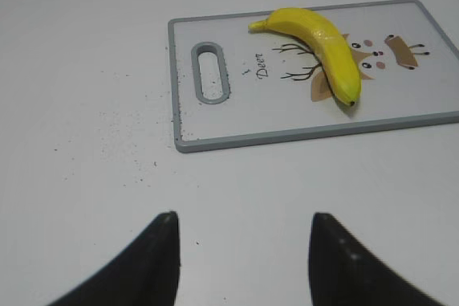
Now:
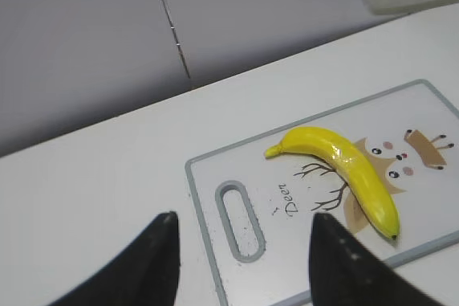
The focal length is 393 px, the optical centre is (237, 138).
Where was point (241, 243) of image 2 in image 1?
[207, 92]
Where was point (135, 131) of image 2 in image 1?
out of view
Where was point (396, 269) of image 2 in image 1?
[345, 135]
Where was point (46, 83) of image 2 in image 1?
out of view
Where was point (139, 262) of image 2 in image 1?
on the gripper
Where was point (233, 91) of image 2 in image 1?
out of view
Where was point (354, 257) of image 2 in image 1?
on the gripper
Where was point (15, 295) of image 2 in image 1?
out of view
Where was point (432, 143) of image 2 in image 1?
[409, 48]
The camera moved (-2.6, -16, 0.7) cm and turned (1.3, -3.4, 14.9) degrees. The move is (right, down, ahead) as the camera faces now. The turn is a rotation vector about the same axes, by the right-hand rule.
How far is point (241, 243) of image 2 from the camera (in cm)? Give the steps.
In image 1: (207, 92)
Lens distortion: small
Corrected for the turn = (207, 92) rotated by (-1.3, 3.4, -14.9) degrees = (221, 107)
Parallax in y = 107 - 243 = -136 px
Pixels from centre = 107 - 138 = -31 px
Depth = (focal length * move down - pixels from centre * move ahead) / parallax = (393 * (-16) - (-31) * 0.7) / (-136) = (-6288 - (-21.7)) / (-136) = -6266.3 / (-136) = 46.1 cm
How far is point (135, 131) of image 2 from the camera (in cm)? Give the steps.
In image 1: out of view, so can't triangulate
Depth by eye: about 62.3 cm
